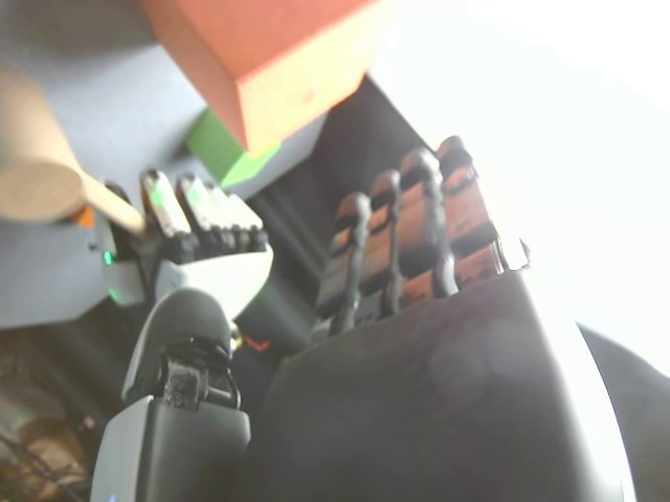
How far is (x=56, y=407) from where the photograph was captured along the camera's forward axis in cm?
99.7

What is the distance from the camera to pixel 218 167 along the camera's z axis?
0.389 meters

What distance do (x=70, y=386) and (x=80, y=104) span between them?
1.076 m

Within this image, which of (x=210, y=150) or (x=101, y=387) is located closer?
(x=210, y=150)

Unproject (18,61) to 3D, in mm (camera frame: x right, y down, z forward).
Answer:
(-186, -113, 181)

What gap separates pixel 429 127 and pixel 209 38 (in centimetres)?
54.2

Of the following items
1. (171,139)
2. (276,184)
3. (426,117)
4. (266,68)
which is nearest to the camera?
(266,68)

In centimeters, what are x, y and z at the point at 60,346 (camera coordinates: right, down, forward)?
(-83.5, 22.3, 95.1)

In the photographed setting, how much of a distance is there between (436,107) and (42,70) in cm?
54.1

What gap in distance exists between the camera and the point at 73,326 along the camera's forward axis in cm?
93.3

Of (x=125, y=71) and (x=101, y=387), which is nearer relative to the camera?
(x=125, y=71)

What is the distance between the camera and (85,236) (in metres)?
0.414

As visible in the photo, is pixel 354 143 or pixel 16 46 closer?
pixel 16 46

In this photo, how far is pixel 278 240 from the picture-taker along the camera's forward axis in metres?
0.911

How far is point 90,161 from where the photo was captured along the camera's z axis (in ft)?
0.990

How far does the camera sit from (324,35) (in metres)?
0.167

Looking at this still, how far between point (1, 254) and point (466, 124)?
63.3cm

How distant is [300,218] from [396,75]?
0.445m

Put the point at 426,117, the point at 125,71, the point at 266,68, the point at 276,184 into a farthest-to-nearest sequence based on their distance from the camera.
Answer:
1. the point at 276,184
2. the point at 426,117
3. the point at 125,71
4. the point at 266,68

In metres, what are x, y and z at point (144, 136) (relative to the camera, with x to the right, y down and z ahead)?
(-0.203, -0.124, 0.326)

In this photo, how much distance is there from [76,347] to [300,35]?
3.747ft

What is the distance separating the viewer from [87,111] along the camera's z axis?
249 mm

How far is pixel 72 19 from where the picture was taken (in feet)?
0.603
